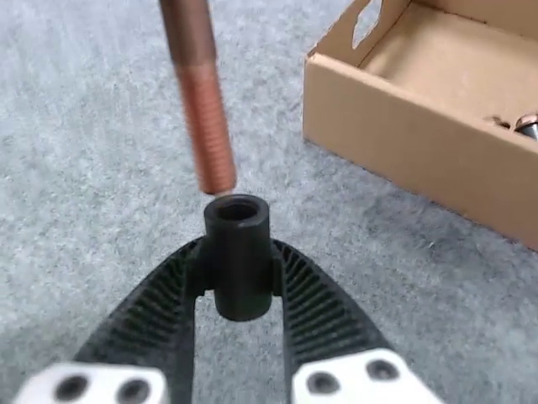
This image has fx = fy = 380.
Tell me the actual length of the black sleeve. (in centimetres) No need to be exact.
Answer: 4 centimetres
narrower than 4 centimetres, the black sleeve?
Answer: yes
